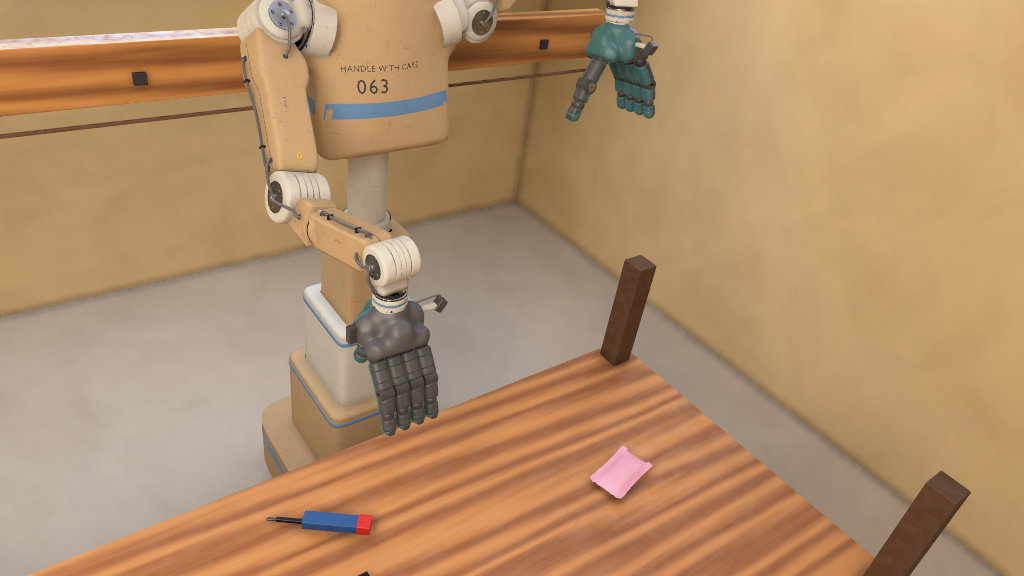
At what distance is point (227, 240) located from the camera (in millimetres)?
3240

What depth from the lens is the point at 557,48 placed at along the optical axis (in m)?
2.203

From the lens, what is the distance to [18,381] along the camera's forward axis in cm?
258.3

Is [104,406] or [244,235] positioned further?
[244,235]

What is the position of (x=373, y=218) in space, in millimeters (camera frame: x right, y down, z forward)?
(-348, -175, 1851)

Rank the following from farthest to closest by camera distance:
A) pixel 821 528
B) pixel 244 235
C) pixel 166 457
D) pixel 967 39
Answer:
1. pixel 244 235
2. pixel 166 457
3. pixel 967 39
4. pixel 821 528

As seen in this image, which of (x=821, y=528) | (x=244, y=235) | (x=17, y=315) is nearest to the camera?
(x=821, y=528)

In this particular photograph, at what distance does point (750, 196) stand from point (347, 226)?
81.89 inches

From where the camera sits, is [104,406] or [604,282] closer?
[104,406]

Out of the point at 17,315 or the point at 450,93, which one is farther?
the point at 450,93

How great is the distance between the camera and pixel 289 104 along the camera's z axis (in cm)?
141.3

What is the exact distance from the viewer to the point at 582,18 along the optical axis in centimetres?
219.9

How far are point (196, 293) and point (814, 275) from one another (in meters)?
2.495

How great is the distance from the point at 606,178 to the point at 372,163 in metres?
1.962

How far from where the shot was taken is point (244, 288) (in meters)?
3.190

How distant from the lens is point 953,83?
7.290 ft

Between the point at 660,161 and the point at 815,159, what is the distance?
0.744 metres

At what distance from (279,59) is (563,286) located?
2.279 meters

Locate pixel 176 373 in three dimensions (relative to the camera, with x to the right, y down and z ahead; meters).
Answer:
(-1.238, 0.315, 2.719)

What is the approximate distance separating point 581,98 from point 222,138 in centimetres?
194.4

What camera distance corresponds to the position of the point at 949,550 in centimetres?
253.1

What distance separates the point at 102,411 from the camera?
8.282 ft

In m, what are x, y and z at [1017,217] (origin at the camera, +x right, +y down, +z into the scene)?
(1.490, -0.208, 2.173)
